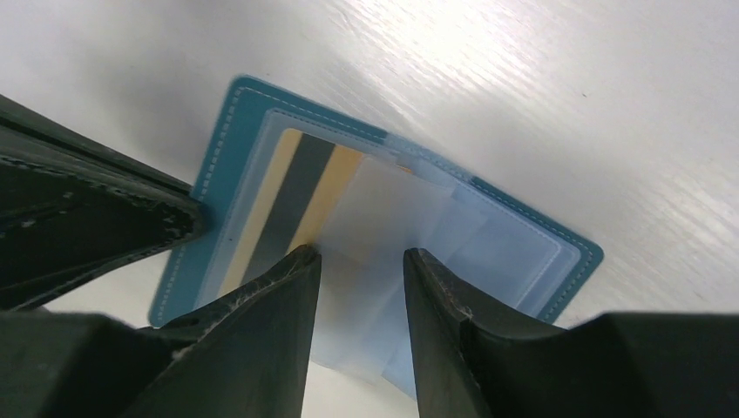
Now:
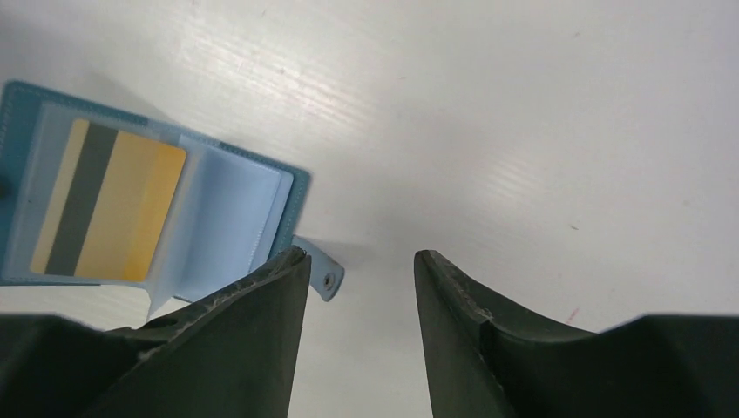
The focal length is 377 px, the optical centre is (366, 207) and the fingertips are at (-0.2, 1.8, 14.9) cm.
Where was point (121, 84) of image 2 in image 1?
[367, 84]
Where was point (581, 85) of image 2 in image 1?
out of view
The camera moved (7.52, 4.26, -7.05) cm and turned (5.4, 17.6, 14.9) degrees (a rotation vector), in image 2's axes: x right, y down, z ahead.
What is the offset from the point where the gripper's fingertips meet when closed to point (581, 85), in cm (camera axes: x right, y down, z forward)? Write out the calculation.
In image 1: out of view, so can't triangulate
Depth ≈ 24.7 cm
Right of the camera ≈ 14.3 cm
Down from the camera ≈ -8.1 cm
Offset = (right, down, depth) − fingertips = (14.3, -8.1, 24.7) − (-0.2, 1.8, 14.9) = (14.5, -9.9, 9.8) cm
Is that point where the fingertips would close? no
